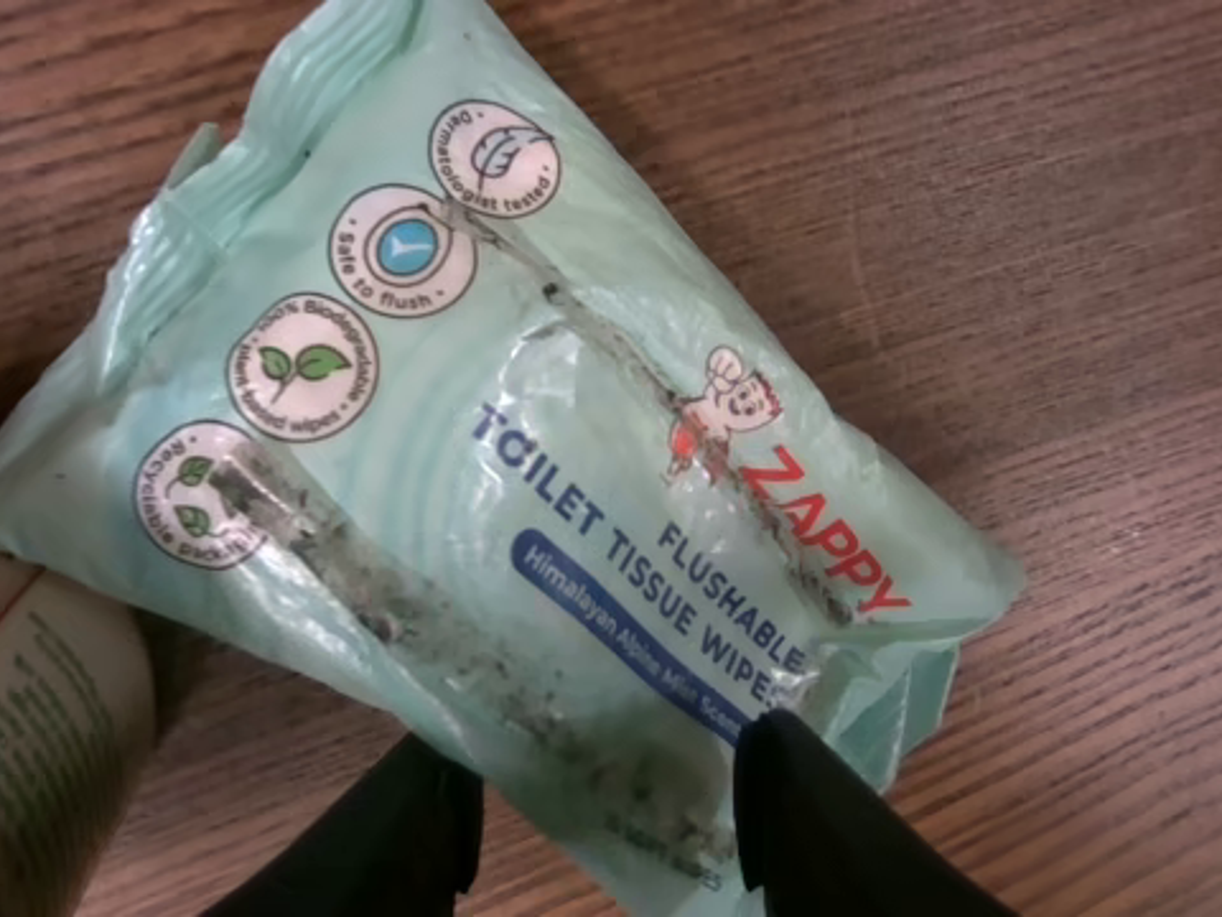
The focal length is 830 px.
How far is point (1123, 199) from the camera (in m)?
0.132
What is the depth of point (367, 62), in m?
0.083
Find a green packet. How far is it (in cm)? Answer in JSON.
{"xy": [426, 436], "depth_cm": 8.2}
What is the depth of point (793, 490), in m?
0.095
